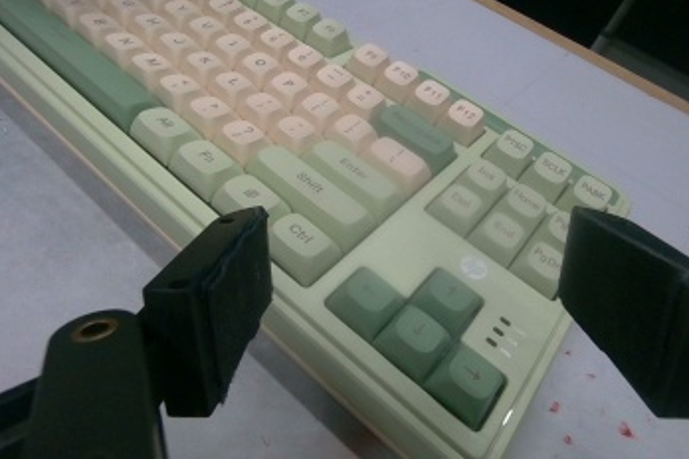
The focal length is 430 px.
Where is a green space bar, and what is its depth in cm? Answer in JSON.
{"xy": [105, 86], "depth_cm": 16.5}
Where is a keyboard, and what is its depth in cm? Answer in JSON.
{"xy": [216, 97], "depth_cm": 18.2}
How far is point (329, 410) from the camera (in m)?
0.13
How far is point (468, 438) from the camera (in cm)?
11.7
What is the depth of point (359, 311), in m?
0.13
